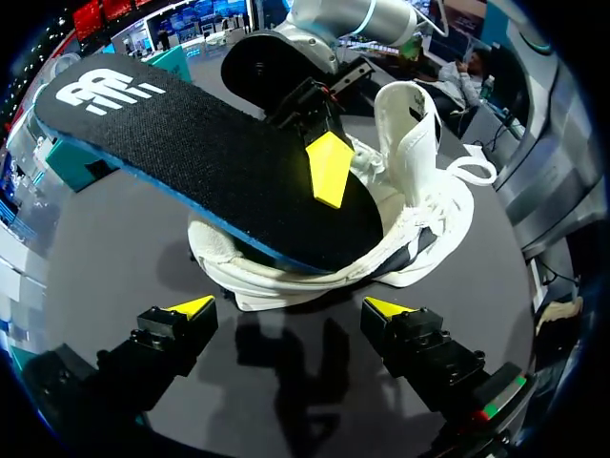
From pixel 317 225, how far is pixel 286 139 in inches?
1.98

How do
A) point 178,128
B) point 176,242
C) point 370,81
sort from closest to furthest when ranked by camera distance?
point 178,128
point 176,242
point 370,81

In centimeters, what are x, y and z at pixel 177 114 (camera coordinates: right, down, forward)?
(-5.2, -4.9, 6.6)

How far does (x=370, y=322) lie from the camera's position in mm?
98

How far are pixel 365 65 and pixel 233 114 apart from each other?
107 millimetres

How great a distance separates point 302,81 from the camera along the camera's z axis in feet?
0.45

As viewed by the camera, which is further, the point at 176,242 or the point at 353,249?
the point at 176,242

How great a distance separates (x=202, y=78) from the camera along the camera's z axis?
1.435ft

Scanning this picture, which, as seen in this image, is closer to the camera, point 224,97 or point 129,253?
point 129,253

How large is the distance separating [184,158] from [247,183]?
0.03 metres

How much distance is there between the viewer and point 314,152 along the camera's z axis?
0.364 feet

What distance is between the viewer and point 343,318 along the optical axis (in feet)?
0.56

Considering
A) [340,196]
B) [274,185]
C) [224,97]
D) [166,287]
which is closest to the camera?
[274,185]

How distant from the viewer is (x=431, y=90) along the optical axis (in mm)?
1072

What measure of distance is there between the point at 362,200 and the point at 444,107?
163.8 cm

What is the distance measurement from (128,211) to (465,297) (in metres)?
0.47

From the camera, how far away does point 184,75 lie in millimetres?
366

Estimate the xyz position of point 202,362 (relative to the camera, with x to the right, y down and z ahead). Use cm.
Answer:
(-9.2, 12.8, 14.7)

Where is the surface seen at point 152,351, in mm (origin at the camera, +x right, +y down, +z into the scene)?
(-52, 44, 47)

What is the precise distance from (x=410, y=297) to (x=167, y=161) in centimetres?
22.0

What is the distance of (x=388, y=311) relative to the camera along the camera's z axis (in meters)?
0.09

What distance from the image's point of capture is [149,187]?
24.3 centimetres

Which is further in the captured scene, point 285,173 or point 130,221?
point 130,221
